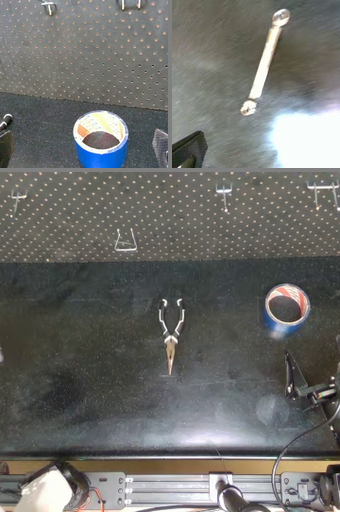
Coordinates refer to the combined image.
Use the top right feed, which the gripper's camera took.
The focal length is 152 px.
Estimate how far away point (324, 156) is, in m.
0.258
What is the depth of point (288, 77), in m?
0.271
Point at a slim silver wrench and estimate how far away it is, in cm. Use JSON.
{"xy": [263, 65], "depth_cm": 27.9}
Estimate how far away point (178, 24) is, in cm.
32.2
